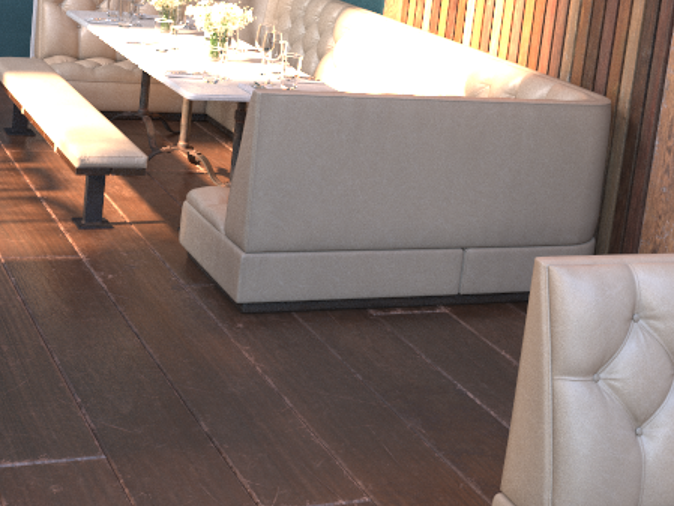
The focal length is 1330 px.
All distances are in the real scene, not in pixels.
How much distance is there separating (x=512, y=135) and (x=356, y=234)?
2.49 feet

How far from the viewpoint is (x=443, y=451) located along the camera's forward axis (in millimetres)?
4112

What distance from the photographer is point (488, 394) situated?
15.0 ft

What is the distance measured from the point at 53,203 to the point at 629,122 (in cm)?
266

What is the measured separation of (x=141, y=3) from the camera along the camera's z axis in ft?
24.0

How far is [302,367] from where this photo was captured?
4638mm

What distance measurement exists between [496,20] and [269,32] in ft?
4.21

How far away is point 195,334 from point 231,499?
48.3 inches

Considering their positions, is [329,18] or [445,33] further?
[329,18]

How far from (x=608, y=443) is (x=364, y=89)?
458 cm

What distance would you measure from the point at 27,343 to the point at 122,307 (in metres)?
0.51

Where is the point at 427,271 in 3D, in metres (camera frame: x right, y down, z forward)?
(0.36, 0.07, 5.32)

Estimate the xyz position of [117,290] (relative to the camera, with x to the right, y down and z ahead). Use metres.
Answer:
(-0.84, 0.14, 5.19)

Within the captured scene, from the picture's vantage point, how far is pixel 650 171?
18.1 ft

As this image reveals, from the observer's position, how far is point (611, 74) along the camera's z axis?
5733 mm

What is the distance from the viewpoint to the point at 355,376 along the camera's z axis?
15.1ft

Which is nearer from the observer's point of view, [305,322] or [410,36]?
[305,322]

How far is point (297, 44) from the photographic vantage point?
8.30 meters

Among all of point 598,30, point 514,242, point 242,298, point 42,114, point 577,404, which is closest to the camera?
point 577,404

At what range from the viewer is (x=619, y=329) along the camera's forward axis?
10.2ft

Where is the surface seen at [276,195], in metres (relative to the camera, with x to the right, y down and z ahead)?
(-0.22, -0.21, 4.96)

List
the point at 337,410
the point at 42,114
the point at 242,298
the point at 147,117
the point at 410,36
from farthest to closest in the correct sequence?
the point at 147,117
the point at 410,36
the point at 42,114
the point at 242,298
the point at 337,410

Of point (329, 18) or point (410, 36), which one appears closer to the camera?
point (410, 36)
